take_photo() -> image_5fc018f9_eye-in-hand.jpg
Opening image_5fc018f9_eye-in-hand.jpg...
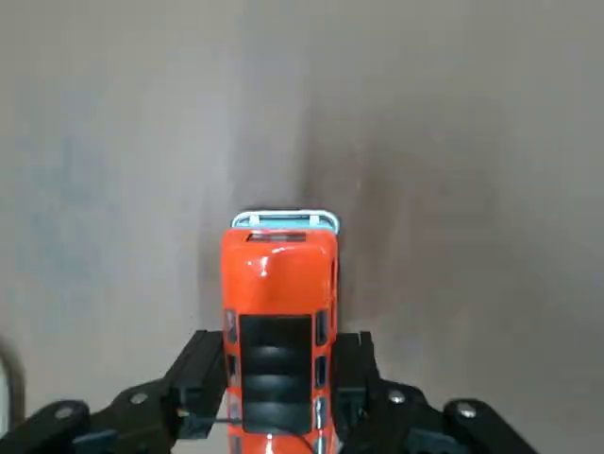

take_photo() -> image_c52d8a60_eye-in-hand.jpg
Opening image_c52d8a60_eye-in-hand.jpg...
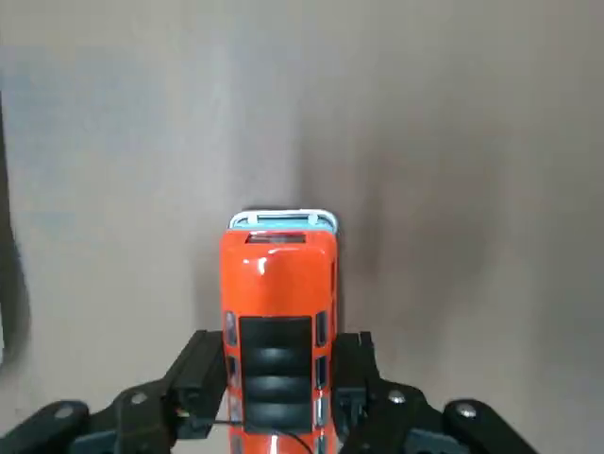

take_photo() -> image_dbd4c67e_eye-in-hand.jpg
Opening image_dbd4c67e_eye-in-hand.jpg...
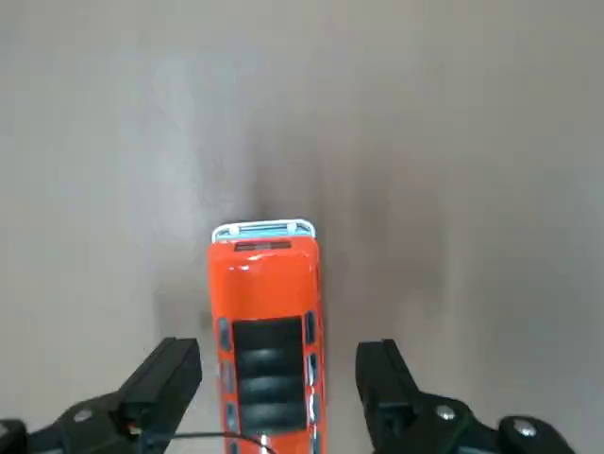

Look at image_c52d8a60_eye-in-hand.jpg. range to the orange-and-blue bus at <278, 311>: 12.9 cm.
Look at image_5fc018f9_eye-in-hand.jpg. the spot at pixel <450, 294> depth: 18.7 cm.
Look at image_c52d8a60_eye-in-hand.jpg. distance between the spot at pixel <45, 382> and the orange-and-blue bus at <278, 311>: 16.1 cm.
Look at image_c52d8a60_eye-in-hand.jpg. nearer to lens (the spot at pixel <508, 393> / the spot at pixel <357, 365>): The spot at pixel <357, 365>.
